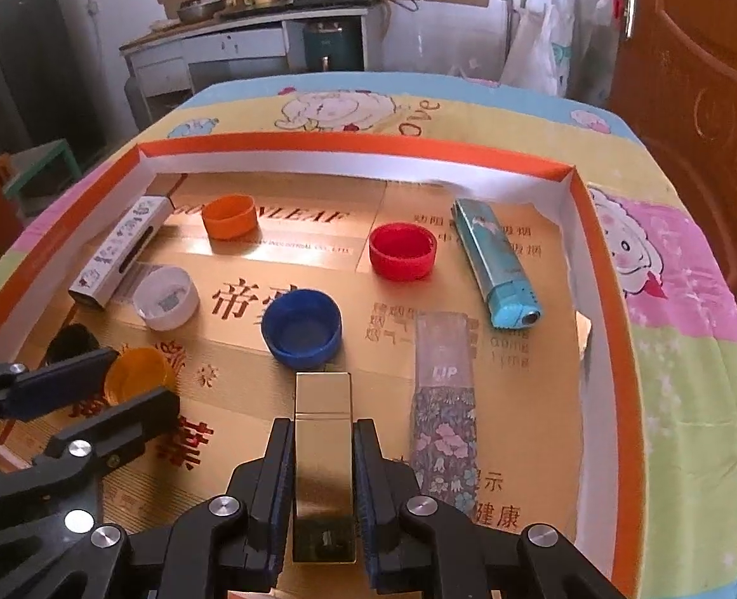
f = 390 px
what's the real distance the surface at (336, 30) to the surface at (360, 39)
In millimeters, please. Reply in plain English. distance from the surface at (336, 30) to the surface at (360, 39) is roughly 110 mm
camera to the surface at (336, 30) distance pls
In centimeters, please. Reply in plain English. The distance from the camera to the surface at (336, 30) is 135.3 cm.
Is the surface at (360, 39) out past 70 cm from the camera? yes
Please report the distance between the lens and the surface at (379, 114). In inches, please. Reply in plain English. Measured from the camera, the surface at (379, 114) is 12.5 in away.
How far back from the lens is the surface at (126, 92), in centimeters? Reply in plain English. The depth of the surface at (126, 92) is 168.9 cm.
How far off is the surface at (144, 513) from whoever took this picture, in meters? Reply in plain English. Looking through the camera, the surface at (144, 513) is about 0.108 m away.
